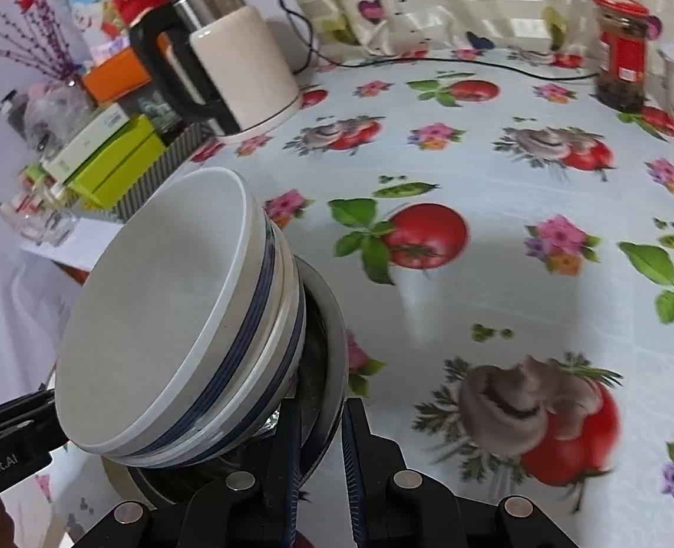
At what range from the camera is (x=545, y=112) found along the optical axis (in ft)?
1.05

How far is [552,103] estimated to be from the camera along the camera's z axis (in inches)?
12.87

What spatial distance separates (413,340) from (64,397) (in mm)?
191

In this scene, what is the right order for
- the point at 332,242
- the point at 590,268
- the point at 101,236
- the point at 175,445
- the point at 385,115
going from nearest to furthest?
the point at 175,445 < the point at 590,268 < the point at 332,242 < the point at 385,115 < the point at 101,236

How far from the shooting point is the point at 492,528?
58mm

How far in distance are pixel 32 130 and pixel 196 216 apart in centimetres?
88.7

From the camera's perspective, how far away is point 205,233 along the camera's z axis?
0.14 meters

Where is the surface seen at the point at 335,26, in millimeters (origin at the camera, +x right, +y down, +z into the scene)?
(4, -392, 475)

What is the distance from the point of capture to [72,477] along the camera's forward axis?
0.23m

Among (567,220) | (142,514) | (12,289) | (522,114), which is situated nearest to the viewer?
(142,514)

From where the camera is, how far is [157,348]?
0.14 metres

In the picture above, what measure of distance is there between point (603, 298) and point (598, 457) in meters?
0.10

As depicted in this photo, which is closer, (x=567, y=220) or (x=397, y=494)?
(x=397, y=494)

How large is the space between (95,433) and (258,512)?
0.08 metres

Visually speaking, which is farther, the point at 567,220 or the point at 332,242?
the point at 332,242

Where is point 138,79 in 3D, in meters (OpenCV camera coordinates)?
(-0.335, -0.352, 0.502)

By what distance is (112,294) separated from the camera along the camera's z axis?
14.7 cm

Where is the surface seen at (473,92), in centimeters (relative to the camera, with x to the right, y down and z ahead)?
(16.6, -22.3, 37.9)

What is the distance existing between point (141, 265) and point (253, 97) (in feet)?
1.21

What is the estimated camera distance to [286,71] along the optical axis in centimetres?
45.6

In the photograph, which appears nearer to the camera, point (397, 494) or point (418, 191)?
point (397, 494)

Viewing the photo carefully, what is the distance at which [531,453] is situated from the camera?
0.15 m

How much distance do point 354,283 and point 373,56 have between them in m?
0.47
